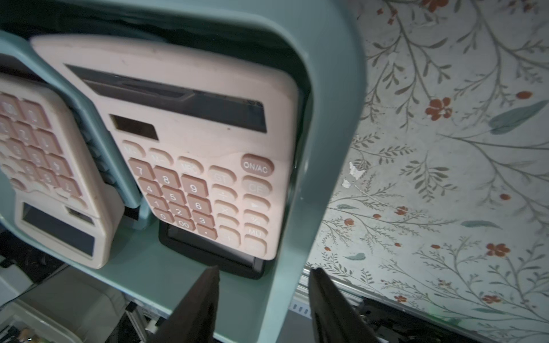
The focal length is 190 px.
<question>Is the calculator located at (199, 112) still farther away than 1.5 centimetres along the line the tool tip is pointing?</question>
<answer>yes</answer>
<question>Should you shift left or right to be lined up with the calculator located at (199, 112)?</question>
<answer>left</answer>
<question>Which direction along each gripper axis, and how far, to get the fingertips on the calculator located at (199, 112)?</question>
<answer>left by 3.1 centimetres, up by 7.0 centimetres and forward by 2.6 centimetres</answer>
